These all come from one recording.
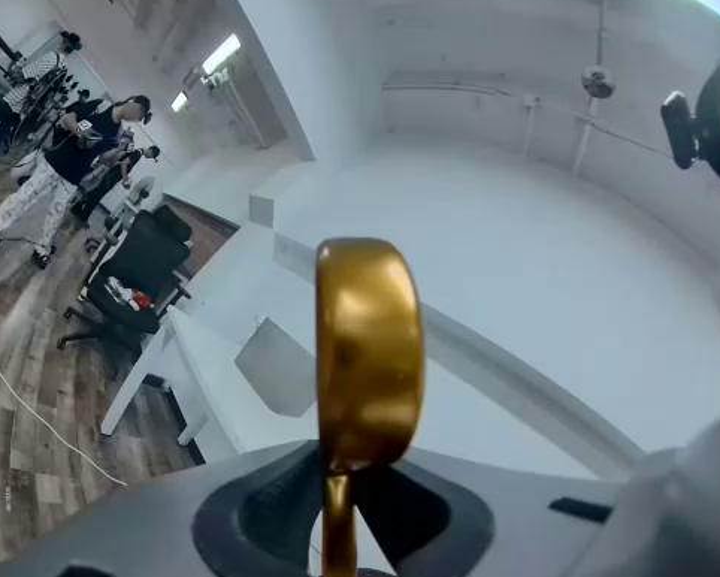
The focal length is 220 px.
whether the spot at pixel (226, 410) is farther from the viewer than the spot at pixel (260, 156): no
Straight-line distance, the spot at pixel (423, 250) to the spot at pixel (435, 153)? Best guess: 1118 millimetres.
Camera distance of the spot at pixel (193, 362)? The depth is 542 millimetres.
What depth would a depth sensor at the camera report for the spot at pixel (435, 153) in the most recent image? Estimated at 1742 millimetres.
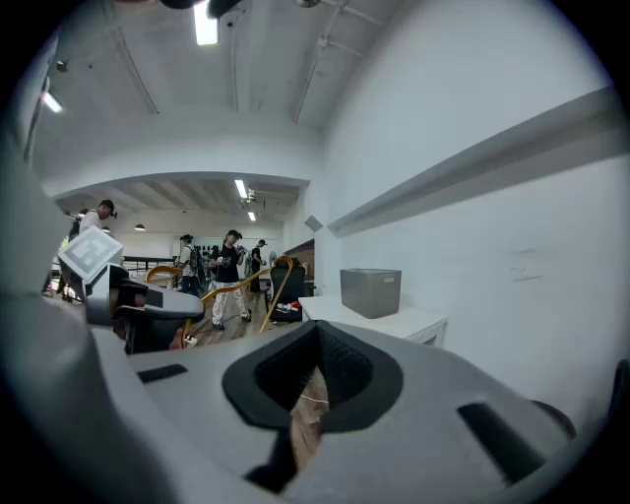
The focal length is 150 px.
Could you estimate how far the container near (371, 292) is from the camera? Around 706 millimetres.
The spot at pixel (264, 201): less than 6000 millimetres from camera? yes
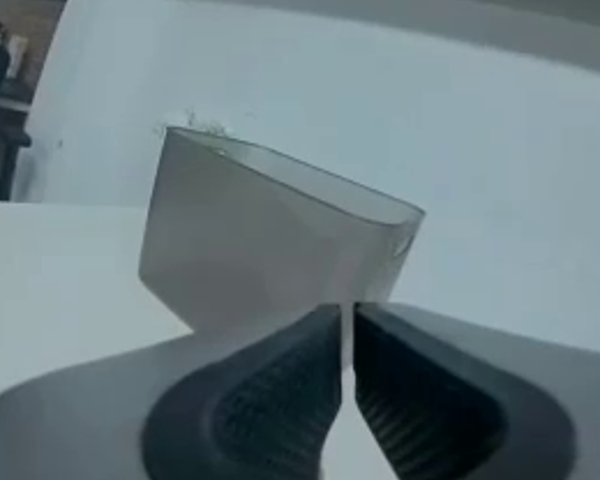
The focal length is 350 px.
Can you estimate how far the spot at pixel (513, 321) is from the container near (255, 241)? I get 511 millimetres.
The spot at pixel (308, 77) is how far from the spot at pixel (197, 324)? About 584 millimetres apart.
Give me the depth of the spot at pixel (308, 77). The depth is 755 millimetres.
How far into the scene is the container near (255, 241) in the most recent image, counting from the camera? Looks like 402 millimetres.
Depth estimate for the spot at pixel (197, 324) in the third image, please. That's 482 millimetres.
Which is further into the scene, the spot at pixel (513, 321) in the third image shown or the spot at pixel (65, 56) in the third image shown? My answer is the spot at pixel (65, 56) in the third image shown.
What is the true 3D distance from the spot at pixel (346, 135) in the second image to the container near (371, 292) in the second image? Roughly 1555 millimetres.
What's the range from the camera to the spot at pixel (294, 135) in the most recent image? The spot at pixel (294, 135) in the most recent image sits about 793 millimetres away.
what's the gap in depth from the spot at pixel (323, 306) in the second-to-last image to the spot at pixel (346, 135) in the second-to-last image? By about 396 millimetres.
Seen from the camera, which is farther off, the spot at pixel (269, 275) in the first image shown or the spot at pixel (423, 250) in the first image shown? The spot at pixel (269, 275) in the first image shown is deeper.
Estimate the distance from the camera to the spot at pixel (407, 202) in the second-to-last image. About 875 millimetres from the camera.
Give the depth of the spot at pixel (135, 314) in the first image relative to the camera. I'd say 1006 millimetres.
